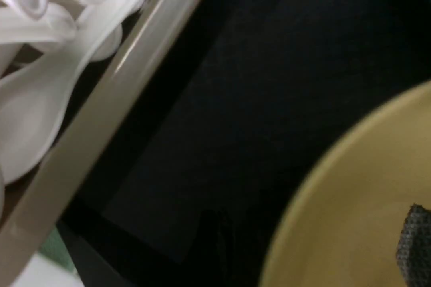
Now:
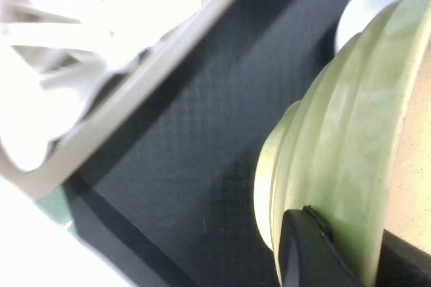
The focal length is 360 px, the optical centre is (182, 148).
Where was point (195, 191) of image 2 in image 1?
[236, 201]
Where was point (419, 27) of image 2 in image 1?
out of view
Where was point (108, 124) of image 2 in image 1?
[76, 171]
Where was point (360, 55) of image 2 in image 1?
out of view
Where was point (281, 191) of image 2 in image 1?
out of view
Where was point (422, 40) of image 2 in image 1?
out of view
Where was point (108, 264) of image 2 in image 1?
out of view
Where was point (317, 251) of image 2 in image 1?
on the gripper
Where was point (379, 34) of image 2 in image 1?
out of view
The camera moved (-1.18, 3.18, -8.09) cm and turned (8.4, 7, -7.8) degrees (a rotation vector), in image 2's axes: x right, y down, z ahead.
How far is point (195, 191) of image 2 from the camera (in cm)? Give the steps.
In image 1: (236, 201)
Lens distortion: small
With the camera's turn undone = (236, 201) rotated by (-8.4, -7, 7.8) degrees = (181, 260)
Shift in y = 260 − 191 = 69 px
Pixels from centre = 260 − 148 = 112 px
Depth = (focal length × move down − pixels from centre × move ahead) ÷ shift = (360 × 3.18 − 112 × (-8.09)) ÷ 69 = (1144.8 − (-906.08)) ÷ 69 = 2050.88 ÷ 69 = 29.7 cm
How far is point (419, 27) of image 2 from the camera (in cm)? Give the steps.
In image 1: out of view, so can't triangulate
Depth ≈ 8.9 cm
